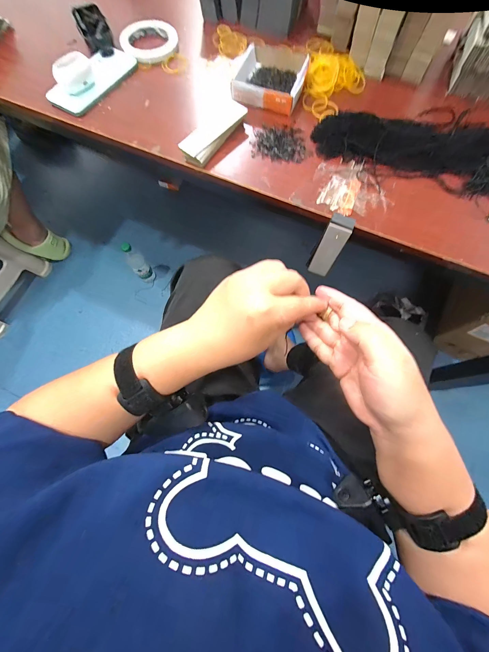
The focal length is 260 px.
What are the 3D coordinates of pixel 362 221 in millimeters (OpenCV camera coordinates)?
(168, -149, 374)

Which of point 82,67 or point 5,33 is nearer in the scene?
point 82,67

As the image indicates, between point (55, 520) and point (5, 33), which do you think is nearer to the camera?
point (55, 520)

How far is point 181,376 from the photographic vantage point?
0.827 ft

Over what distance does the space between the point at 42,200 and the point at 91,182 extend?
30.7cm

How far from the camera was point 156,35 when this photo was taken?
51.6cm

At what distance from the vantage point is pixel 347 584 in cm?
16.1

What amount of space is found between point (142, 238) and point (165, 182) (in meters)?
0.303

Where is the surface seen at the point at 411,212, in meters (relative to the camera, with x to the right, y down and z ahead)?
(0.241, -0.164, 0.378)

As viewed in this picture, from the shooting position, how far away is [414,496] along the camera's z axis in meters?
0.213

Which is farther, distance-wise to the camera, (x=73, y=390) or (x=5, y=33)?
(x=5, y=33)

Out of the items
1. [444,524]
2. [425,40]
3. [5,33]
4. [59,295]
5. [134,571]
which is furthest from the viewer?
[59,295]

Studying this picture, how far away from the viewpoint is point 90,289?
3.837 feet

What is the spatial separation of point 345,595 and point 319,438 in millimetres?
221

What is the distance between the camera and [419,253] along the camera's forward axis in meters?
0.369

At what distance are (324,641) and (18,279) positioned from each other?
4.558 feet

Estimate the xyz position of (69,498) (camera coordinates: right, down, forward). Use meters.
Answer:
(-0.106, 0.105, 0.159)

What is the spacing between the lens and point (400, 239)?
1.213 ft

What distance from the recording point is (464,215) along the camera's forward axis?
377 millimetres

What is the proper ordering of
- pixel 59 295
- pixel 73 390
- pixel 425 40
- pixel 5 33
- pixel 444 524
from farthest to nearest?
pixel 59 295
pixel 5 33
pixel 425 40
pixel 73 390
pixel 444 524

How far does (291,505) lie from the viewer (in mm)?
194

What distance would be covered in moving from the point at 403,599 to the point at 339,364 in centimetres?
15.9

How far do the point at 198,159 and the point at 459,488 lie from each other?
19.00 inches
